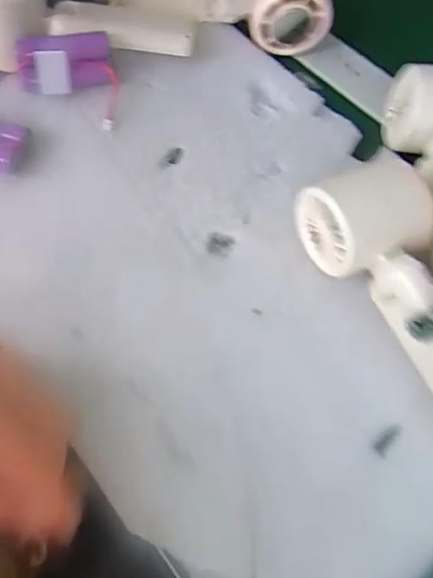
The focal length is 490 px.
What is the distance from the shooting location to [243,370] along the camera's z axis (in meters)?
0.282

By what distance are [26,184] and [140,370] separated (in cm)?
15.4

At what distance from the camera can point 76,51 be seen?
0.324 meters

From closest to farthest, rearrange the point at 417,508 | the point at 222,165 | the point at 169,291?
the point at 417,508, the point at 169,291, the point at 222,165

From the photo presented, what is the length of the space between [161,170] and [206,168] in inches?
1.23

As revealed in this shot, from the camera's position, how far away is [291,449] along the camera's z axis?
269mm

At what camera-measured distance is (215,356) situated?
284 mm

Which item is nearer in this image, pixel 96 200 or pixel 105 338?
pixel 105 338

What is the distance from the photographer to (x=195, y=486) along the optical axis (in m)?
0.254

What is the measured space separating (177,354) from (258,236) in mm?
93

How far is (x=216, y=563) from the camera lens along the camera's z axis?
244 mm

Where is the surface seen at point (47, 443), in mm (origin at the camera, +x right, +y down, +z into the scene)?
(-74, 67, 207)

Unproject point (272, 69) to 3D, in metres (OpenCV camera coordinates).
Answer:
(0.041, -0.167, 0.370)

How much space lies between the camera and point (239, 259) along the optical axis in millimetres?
310

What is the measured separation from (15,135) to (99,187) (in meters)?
0.068

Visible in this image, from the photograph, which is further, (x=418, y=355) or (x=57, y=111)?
(x=57, y=111)

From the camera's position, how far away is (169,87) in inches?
13.84

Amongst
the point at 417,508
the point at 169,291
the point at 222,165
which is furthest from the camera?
the point at 222,165

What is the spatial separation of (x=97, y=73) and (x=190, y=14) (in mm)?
96

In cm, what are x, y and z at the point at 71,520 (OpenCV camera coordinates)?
(-6.5, 10.2, 21.3)

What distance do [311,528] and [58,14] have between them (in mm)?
368

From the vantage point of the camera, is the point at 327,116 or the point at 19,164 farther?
the point at 327,116

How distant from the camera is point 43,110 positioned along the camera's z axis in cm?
33.6
